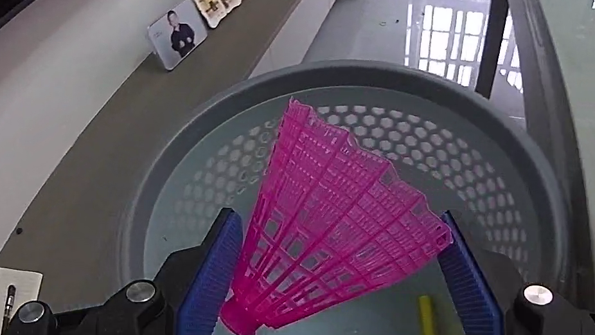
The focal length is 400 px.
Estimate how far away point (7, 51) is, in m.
0.523
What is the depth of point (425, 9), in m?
1.882
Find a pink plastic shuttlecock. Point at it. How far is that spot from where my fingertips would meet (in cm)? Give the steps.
Where the fingertips would meet: pixel (338, 219), depth: about 13.1 cm
Pink plastic shuttlecock: pixel (337, 229), depth: about 10.1 cm
Forward = object depth - fingertip depth = 10.1 - 13.1 = -3.0 cm
Right of the fingertips: about 0.0 cm
Down from the fingertips: about -0.5 cm
Total distance = sqrt(forward^2 + right^2 + down^2) = sqrt((-3.0)^2 + 0.0^2 + (-0.5)^2) = 3.0 cm
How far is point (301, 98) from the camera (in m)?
0.313
